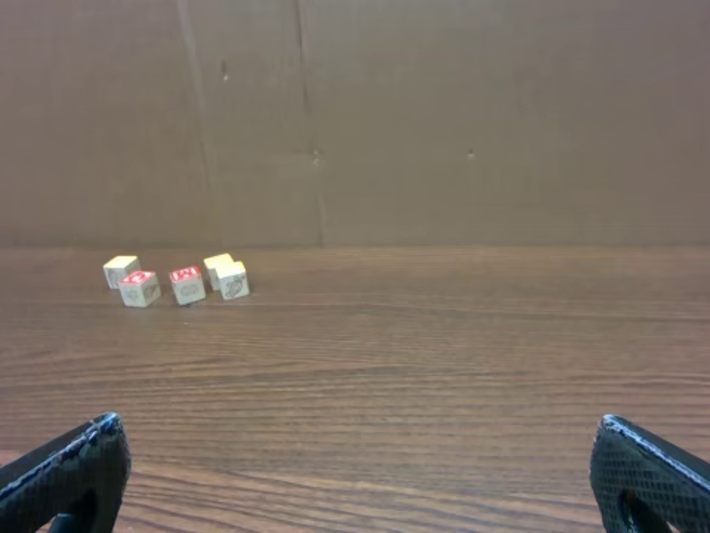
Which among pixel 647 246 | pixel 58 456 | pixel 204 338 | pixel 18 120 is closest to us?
pixel 58 456

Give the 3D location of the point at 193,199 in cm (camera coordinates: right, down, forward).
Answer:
(-22.3, -9.3, 66.2)

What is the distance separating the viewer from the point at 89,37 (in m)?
0.592

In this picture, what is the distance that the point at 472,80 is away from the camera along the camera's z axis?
0.533 meters

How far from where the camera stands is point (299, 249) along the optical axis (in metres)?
0.650

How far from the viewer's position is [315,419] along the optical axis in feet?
1.179

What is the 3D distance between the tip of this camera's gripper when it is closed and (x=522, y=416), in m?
0.287

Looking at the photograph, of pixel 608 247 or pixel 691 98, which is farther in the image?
pixel 608 247

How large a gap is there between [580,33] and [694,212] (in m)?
0.245

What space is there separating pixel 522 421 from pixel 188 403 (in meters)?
0.258

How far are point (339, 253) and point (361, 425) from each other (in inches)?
12.14

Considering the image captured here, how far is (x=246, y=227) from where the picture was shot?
2.182ft

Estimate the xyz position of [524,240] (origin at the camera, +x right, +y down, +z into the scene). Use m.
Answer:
(0.212, -0.032, 0.599)

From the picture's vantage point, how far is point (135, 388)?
410 millimetres

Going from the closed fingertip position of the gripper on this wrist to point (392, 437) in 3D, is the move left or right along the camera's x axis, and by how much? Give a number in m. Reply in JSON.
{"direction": "right", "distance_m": 0.026}

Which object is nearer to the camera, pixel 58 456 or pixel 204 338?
pixel 58 456

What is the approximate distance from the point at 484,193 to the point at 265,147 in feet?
0.918

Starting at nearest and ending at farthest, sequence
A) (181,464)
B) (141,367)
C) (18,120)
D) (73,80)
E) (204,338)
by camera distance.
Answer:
1. (181,464)
2. (141,367)
3. (204,338)
4. (73,80)
5. (18,120)

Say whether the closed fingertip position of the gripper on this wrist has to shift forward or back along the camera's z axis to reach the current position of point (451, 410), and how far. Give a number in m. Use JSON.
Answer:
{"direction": "forward", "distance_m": 0.260}

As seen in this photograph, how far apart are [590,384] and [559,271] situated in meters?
0.191

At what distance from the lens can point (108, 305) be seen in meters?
0.548

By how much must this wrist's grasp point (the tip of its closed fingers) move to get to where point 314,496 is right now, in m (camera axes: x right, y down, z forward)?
(-0.026, 0.109, 0.205)

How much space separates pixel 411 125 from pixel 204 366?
0.353 metres

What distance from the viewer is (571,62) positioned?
0.507 metres

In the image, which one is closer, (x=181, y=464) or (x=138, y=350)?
(x=181, y=464)

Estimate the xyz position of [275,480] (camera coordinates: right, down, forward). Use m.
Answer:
(-0.052, 0.139, 0.313)

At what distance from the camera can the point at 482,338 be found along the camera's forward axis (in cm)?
43.2
